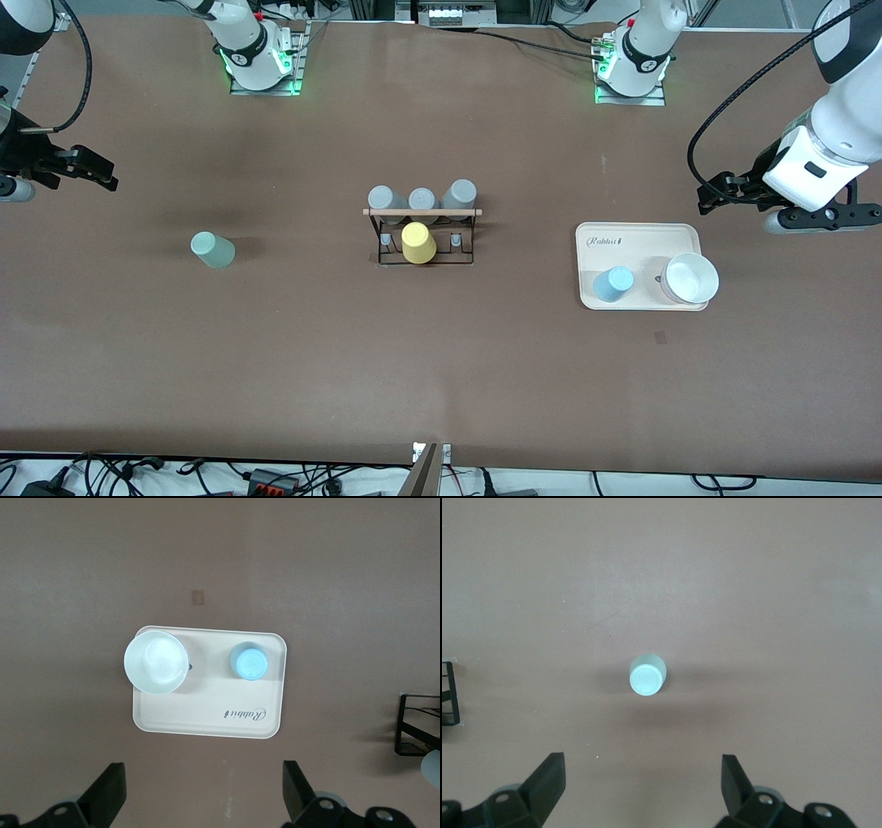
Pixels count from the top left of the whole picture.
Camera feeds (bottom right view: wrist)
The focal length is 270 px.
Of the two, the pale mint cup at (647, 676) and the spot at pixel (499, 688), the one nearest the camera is the pale mint cup at (647, 676).
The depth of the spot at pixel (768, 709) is 55.2 centimeters.
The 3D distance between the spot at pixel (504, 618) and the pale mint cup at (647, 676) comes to 31.6 centimeters.
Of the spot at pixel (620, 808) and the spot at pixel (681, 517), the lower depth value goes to the spot at pixel (681, 517).
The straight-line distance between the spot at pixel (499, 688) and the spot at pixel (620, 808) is 36.3 centimeters.
